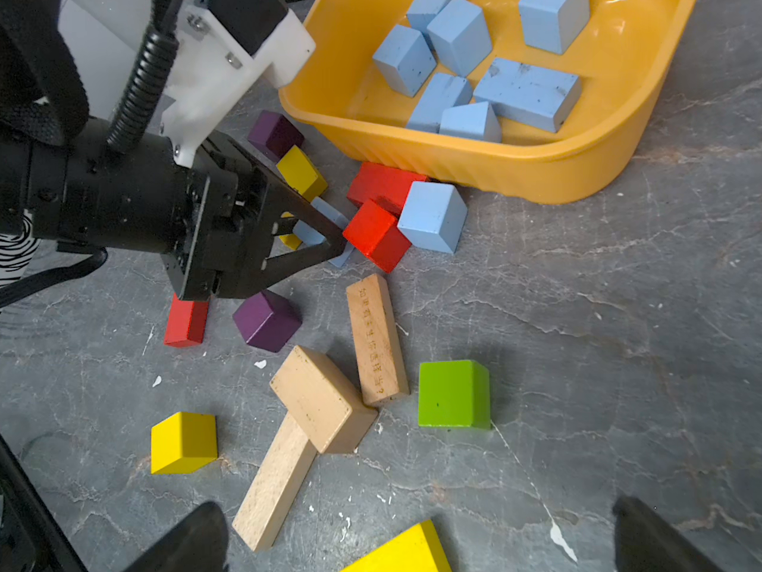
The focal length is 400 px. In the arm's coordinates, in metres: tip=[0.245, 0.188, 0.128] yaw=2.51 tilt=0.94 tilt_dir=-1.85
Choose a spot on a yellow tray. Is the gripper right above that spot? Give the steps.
Yellow tray: pixel (571, 172)
Where the gripper would land: (523, 496)
Offset right in the picture ≈ 0.044 m
Offset up in the picture ≈ 0.133 m
Picture right, in the arm's axes = (cos(yaw), sin(yaw)) = (cos(2.51), sin(2.51)) = (-0.807, 0.590)
Picture up, in the arm's axes = (-sin(yaw), cos(yaw)) = (-0.590, -0.807)
Move = offset right * picture right + offset up * picture up = 0.044 * (-0.807, 0.590) + 0.133 * (-0.590, -0.807) = (-0.114, -0.081) m
Target = tip + move = (0.245, 0.188) + (-0.114, -0.081) = (0.131, 0.107) m
Distance to move = sqrt((-0.114)^2 + (-0.081)^2) = 0.140 m
Lined up (within 0.02 m)? 0.140 >= 0.02, so no
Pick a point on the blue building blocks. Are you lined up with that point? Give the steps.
Blue building blocks: pixel (461, 36)
Where the gripper would land: (523, 496)
Offset right in the picture ≈ -0.010 m
Offset up in the picture ≈ 0.259 m
Picture right, in the arm's axes = (cos(yaw), sin(yaw)) = (cos(2.51), sin(2.51)) = (-0.807, 0.590)
Picture up, in the arm's axes = (-sin(yaw), cos(yaw)) = (-0.590, -0.807)
Move = offset right * picture right + offset up * picture up = -0.010 * (-0.807, 0.590) + 0.259 * (-0.590, -0.807) = (-0.145, -0.215) m
Target = tip + move = (0.245, 0.188) + (-0.145, -0.215) = (0.100, -0.027) m
Distance to move = sqrt((-0.145)^2 + (-0.215)^2) = 0.259 m
Lined up (within 0.02 m)? 0.259 >= 0.02, so no
